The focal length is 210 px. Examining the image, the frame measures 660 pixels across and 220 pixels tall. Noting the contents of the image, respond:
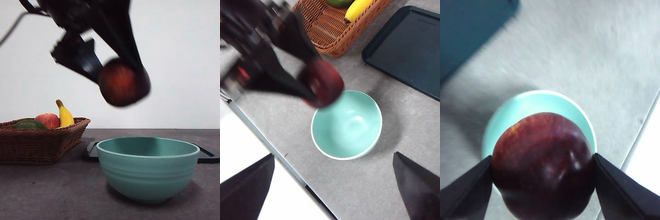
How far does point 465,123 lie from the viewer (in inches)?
9.70

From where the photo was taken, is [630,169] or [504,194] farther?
[630,169]

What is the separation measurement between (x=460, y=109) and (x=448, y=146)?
0.146 ft

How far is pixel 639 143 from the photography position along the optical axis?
324 millimetres

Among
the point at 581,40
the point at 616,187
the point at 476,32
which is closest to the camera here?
the point at 616,187

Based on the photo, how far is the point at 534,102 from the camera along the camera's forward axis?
0.245m

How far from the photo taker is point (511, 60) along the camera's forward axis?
28.4cm

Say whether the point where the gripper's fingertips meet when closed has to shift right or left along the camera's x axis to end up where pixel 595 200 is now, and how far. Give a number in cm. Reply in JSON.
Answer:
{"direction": "right", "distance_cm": 6.2}

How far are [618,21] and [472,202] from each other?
14.53 inches

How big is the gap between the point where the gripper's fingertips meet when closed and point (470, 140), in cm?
15.2

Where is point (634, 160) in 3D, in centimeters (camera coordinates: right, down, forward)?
(12.6, 7.5, 31.4)

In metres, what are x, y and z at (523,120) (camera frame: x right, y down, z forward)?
(-0.015, 0.005, 0.114)

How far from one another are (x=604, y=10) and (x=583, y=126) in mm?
232

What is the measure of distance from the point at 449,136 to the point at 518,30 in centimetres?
17.2

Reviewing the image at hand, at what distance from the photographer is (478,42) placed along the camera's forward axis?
10.64 inches

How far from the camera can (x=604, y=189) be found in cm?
10.2

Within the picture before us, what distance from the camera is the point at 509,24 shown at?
0.972 ft

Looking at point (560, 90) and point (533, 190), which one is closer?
point (533, 190)

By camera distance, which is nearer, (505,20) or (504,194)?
(504,194)

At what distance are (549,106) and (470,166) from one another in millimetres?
115

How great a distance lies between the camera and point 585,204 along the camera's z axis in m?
0.106

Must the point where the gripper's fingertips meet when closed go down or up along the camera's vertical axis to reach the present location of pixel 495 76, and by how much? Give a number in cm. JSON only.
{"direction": "up", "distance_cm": 7.4}

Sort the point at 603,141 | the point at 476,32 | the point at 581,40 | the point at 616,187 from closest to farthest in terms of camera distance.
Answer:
1. the point at 616,187
2. the point at 476,32
3. the point at 603,141
4. the point at 581,40

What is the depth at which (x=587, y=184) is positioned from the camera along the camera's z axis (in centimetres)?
10.4

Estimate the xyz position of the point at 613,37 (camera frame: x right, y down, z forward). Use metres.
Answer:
(0.107, -0.122, 0.354)

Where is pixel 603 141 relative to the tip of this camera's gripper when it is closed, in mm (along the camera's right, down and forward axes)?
(79, 15, 179)

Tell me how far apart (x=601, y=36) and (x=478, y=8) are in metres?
0.193
